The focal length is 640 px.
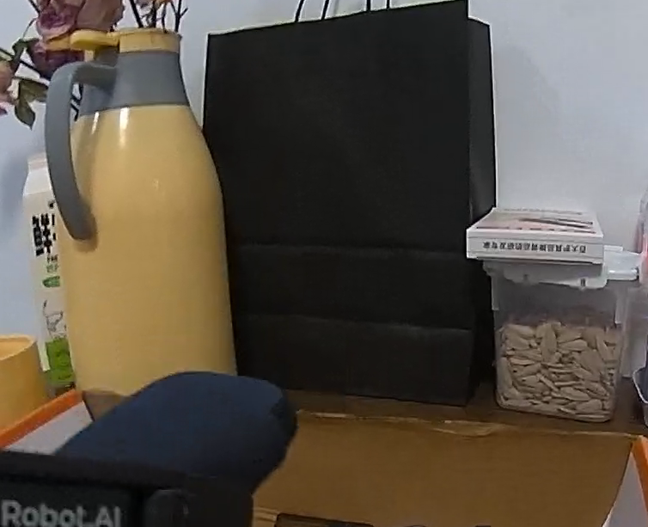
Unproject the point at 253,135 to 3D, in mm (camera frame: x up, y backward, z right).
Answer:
(115, -563, -64)

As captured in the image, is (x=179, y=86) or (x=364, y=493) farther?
(x=179, y=86)

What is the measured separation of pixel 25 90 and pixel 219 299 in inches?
12.54

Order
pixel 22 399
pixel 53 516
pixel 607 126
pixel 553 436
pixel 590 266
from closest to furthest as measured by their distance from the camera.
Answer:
pixel 53 516 < pixel 553 436 < pixel 590 266 < pixel 22 399 < pixel 607 126

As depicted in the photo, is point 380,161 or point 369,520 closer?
point 369,520

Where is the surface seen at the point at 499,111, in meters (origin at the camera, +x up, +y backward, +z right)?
(0.146, -0.572, 0.158)

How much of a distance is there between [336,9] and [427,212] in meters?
0.263

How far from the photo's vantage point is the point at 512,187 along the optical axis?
1.898 ft

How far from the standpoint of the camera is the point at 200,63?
2.250 ft

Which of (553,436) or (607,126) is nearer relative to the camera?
(553,436)

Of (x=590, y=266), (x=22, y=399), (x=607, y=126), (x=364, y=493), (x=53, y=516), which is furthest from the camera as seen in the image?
(x=607, y=126)

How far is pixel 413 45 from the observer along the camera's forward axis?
48.1 cm

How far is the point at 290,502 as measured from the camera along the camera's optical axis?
33.8 cm

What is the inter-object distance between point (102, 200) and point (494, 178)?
1.051 feet

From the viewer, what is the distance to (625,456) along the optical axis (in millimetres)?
267

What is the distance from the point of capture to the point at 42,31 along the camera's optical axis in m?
0.507

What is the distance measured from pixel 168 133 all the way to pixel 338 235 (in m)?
0.165

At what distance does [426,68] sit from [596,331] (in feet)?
0.783

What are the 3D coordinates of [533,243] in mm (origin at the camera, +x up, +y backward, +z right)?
(16, -428, 144)

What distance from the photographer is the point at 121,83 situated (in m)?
0.457

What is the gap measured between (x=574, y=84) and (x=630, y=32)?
75 millimetres

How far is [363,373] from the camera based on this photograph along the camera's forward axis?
1.744ft

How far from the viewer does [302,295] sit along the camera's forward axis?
55.2 centimetres
